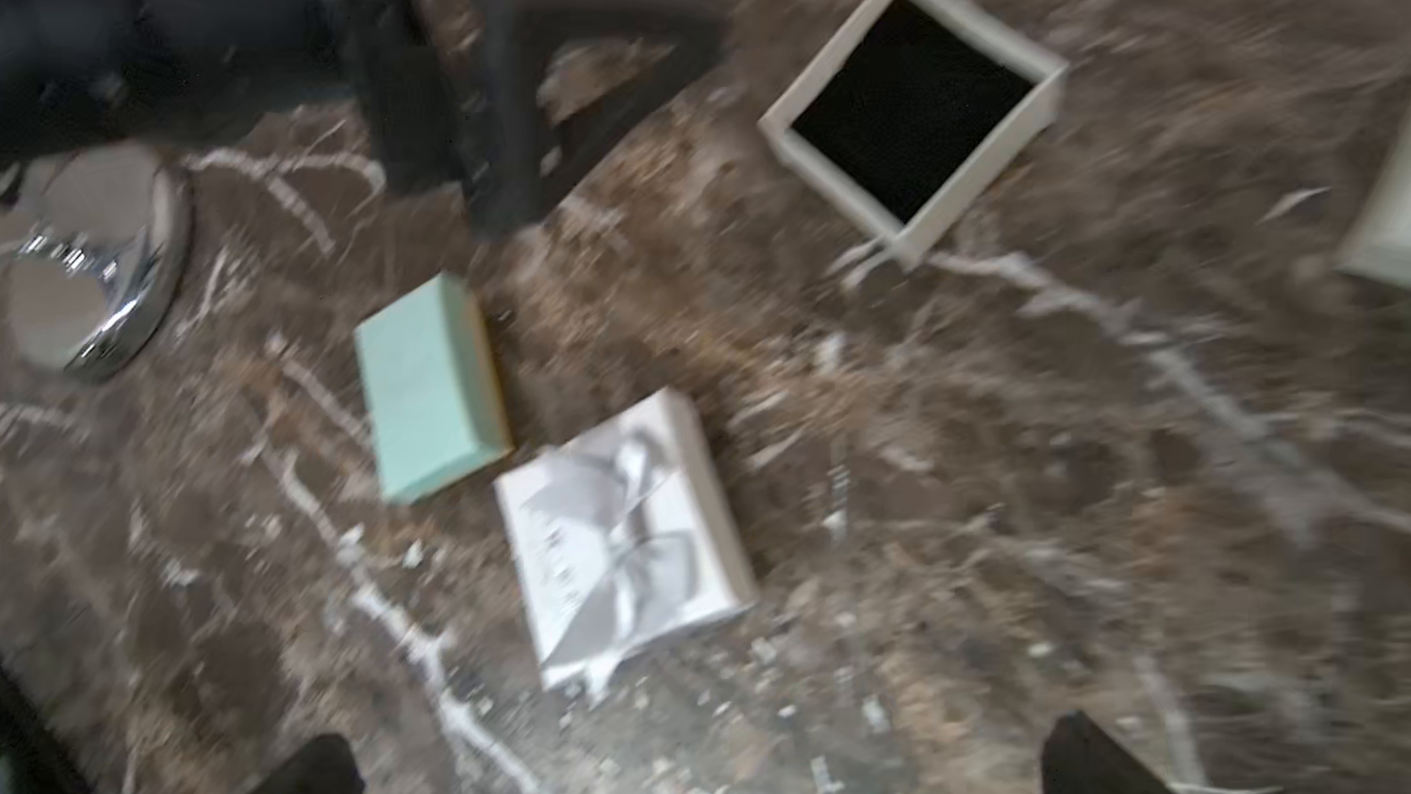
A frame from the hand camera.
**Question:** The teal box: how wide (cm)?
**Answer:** approximately 5.8 centimeters

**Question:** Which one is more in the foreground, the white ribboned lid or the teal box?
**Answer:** the white ribboned lid

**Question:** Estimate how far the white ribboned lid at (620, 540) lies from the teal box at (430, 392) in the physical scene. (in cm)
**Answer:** approximately 11.4 centimeters

